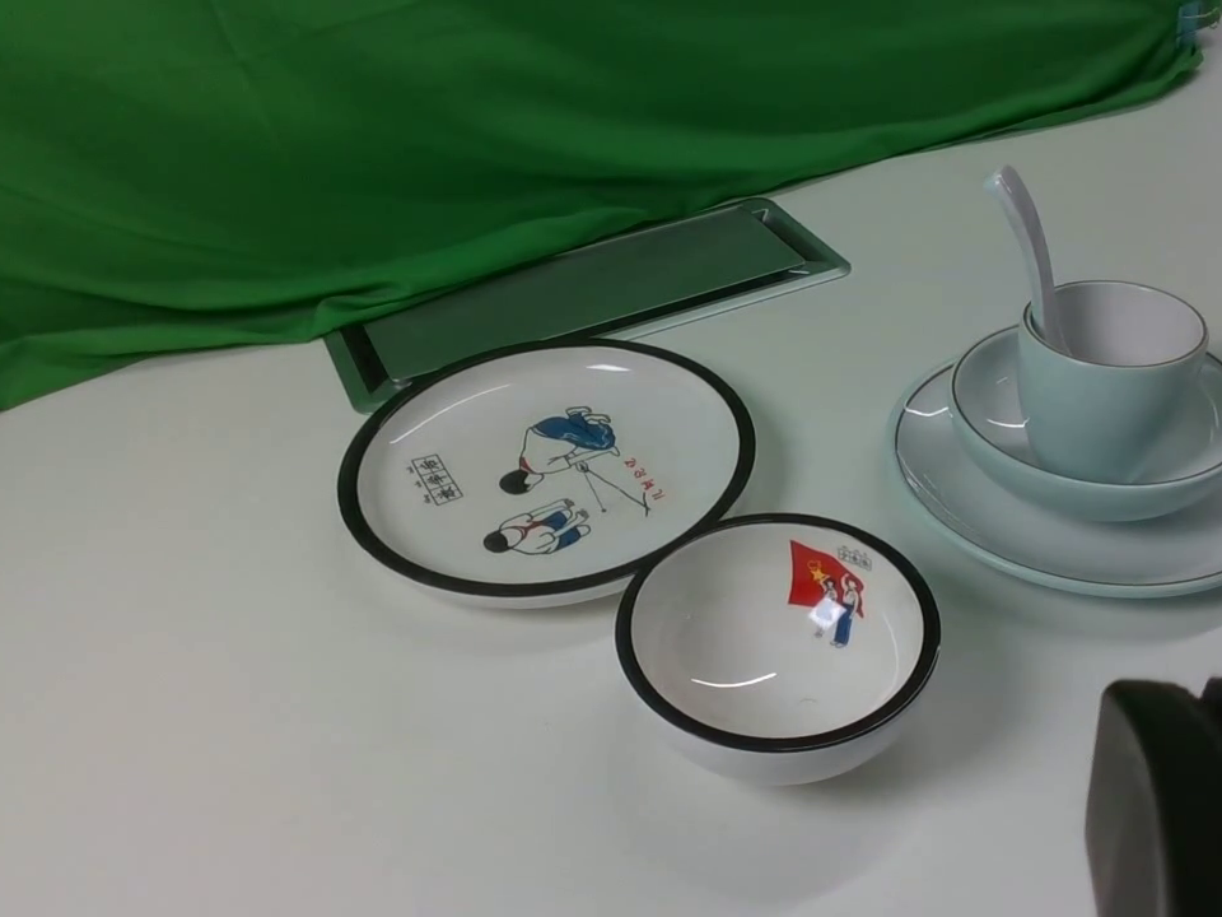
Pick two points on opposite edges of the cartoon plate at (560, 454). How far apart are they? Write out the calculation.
Physical size ≈ 18.9 cm
Edges: (339, 494), (753, 456)
Apparent size = √((753 - 339)² + (494 - 456)²) = 416 px
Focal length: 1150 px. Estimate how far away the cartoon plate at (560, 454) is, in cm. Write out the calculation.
Depth = focal length × physical size / apparent size = 1150 × 18.9 / 416 = 52.2 cm
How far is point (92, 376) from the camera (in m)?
0.644
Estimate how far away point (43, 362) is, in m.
0.628
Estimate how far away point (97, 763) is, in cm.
44.0
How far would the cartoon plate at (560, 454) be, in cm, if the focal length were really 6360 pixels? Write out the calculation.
Depth = focal length × physical size / apparent size = 6360 × 18.9 / 416 = 289.0 cm
